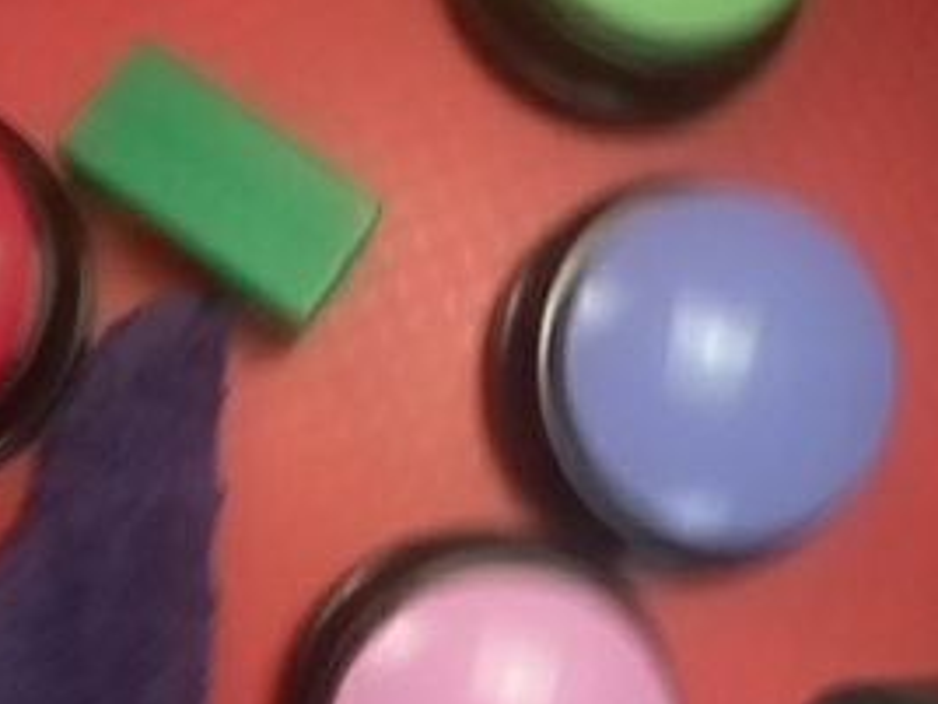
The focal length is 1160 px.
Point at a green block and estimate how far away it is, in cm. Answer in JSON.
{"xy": [166, 141], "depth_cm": 22.4}
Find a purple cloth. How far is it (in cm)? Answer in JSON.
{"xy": [54, 681], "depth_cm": 23.1}
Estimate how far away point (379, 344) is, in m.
0.253
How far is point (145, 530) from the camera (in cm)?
23.4
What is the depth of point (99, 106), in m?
0.224
